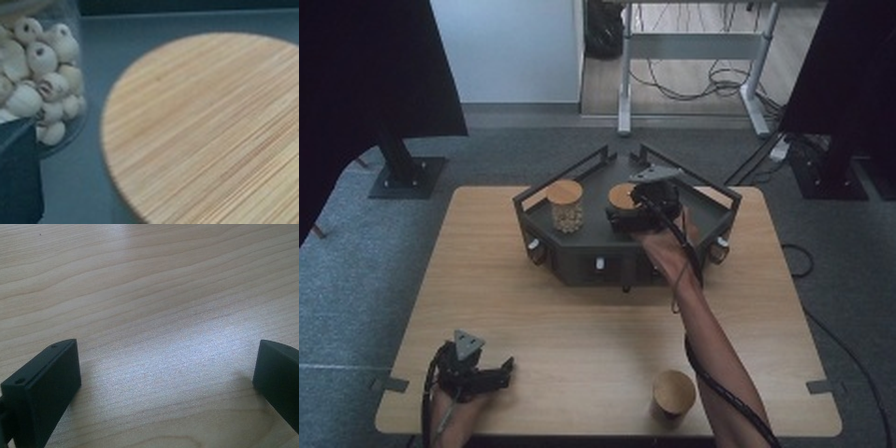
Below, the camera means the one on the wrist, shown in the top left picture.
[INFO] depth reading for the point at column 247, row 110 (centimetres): 9.9
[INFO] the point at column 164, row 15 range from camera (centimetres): 26.8
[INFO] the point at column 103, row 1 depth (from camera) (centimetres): 25.9
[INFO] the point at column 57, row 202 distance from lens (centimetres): 18.0
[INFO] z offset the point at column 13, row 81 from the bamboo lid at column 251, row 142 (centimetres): 6.9
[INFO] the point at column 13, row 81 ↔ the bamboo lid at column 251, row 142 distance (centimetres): 10.0
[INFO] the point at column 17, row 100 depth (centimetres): 16.9
